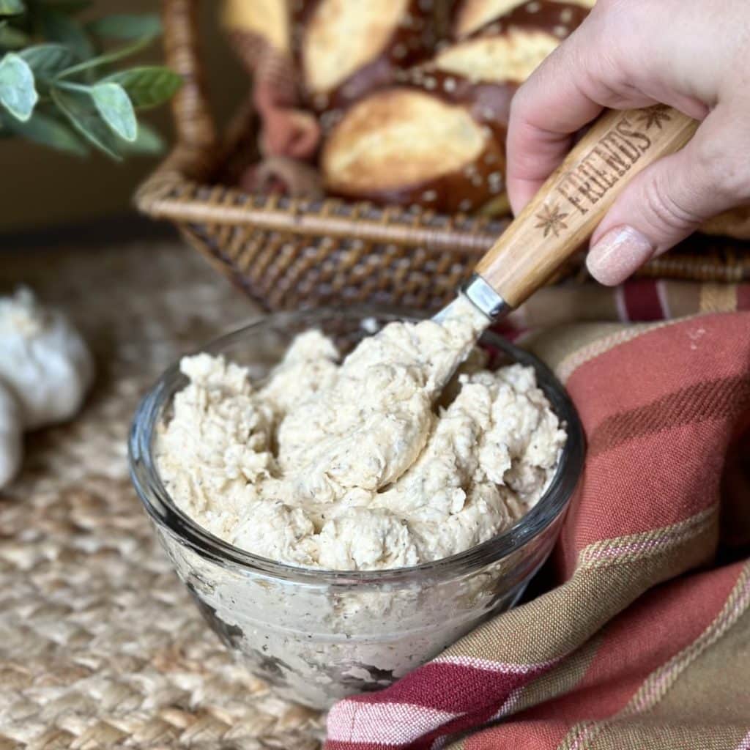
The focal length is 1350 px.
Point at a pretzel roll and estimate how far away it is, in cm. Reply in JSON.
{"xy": [414, 153], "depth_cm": 49.7}
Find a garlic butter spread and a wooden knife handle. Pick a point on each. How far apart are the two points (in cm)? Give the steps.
Garlic butter spread: at (360, 449), depth ≈ 36.7 cm
Wooden knife handle: at (581, 196), depth ≈ 38.8 cm
Difference in the image plane ≈ 9.6 cm
Depth difference = 38.8 - 36.7 = 2.1 cm
Distance = sqrt(difference in the image plane^2 + depth difference^2) = sqrt(9.6^2 + 2.1^2) = 9.8 cm
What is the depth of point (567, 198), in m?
0.39
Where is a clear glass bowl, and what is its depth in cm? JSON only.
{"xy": [346, 604], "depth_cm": 35.3}
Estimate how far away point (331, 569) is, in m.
0.35
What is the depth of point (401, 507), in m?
0.37
